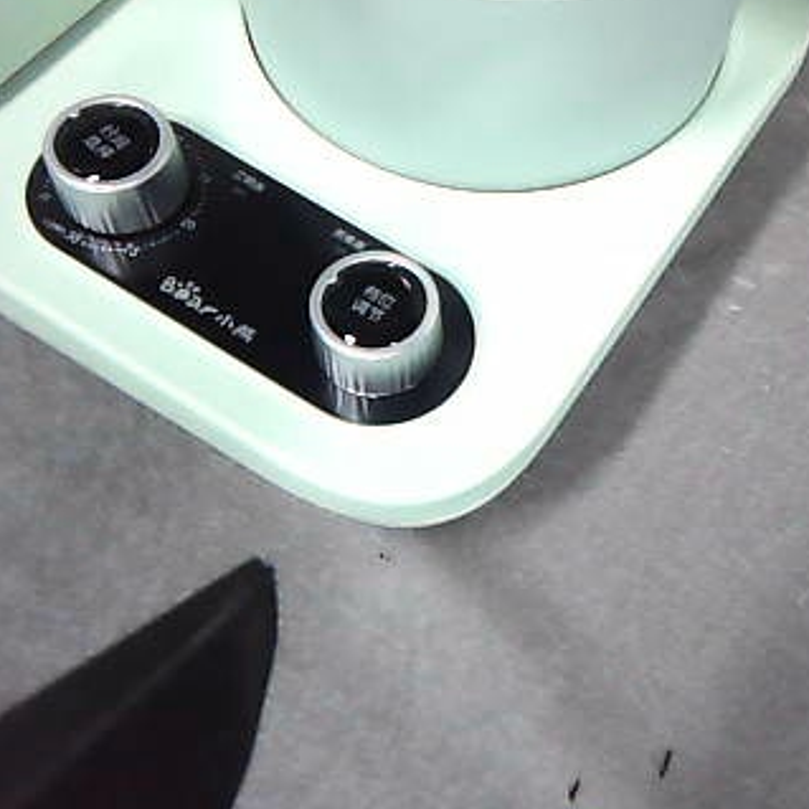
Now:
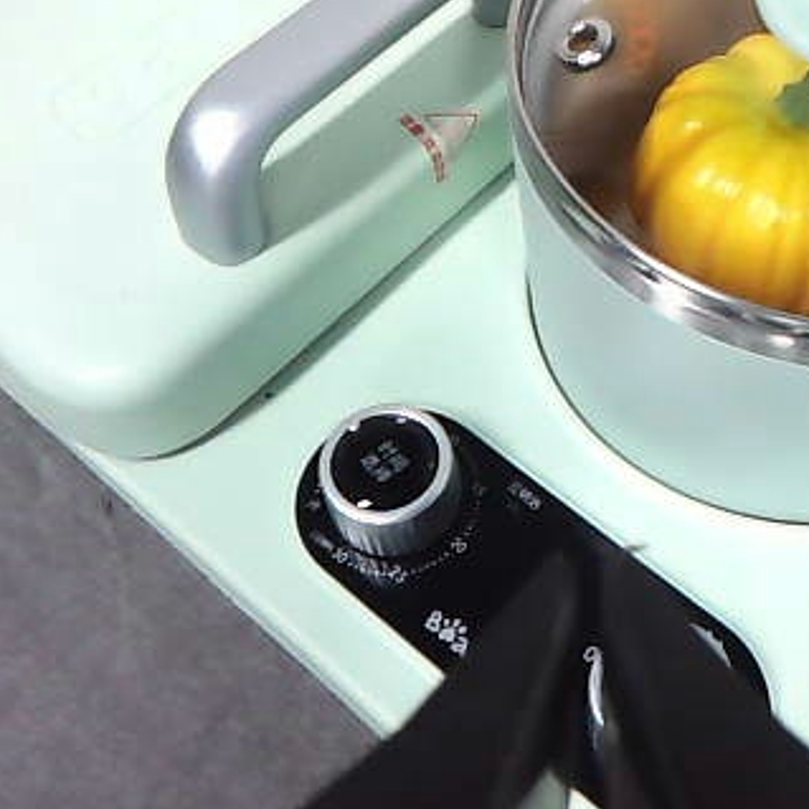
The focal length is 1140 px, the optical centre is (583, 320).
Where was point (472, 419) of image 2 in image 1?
[194, 120]
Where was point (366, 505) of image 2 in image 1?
[92, 179]
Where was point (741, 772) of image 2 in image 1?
on the gripper
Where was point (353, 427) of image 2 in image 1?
[74, 114]
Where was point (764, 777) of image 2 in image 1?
on the gripper
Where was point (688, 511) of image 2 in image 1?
[400, 187]
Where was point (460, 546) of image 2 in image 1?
[189, 224]
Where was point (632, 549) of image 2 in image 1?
[350, 218]
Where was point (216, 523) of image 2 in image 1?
out of view
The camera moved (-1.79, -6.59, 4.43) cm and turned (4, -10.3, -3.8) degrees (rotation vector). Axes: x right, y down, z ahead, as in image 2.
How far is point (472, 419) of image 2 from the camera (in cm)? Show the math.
In image 1: (194, 120)
Lens distortion: small
With the camera's turn undone = (194, 120) rotated by (-4, 10.3, 3.8) degrees = (425, 191)
Parallax in y = 191 - 419 = -228 px
Pixels from centre = 191 - 320 = -129 px
Depth = (focal length · move down - pixels from centre · move ahead) / parallax = (1140 · (-6.59) - (-129) · 4.43) / (-228) = (-7512.6 - (-571.47)) / (-228) = -6941.13 / (-228) = 30.4 cm
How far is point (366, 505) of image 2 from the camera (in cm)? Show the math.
In image 1: (92, 179)
Lens distortion: small
With the camera's turn undone = (92, 179) rotated by (-4, 10.3, 3.8) degrees = (329, 241)
Parallax in y = 241 - 505 = -264 px
Pixels from centre = 241 - 320 = -79 px
Depth = (focal length · move down - pixels from centre · move ahead) / parallax = (1140 · (-6.59) - (-79) · 4.43) / (-264) = (-7512.6 - (-349.97)) / (-264) = -7162.63 / (-264) = 27.1 cm
